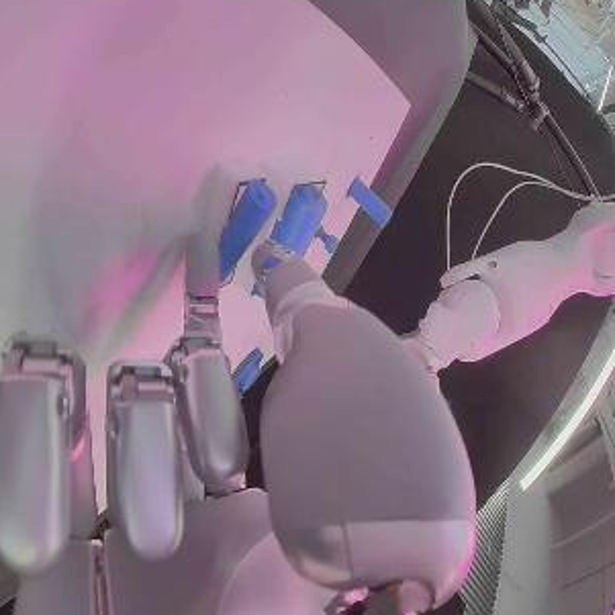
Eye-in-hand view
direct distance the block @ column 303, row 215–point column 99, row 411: 16.0 centimeters
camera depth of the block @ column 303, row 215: 16.0 centimeters
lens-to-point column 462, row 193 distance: 66.9 centimeters
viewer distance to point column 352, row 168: 25.6 centimeters
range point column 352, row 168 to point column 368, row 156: 3.7 centimeters
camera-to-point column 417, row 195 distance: 71.5 centimeters
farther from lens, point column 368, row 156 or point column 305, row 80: Point column 368, row 156
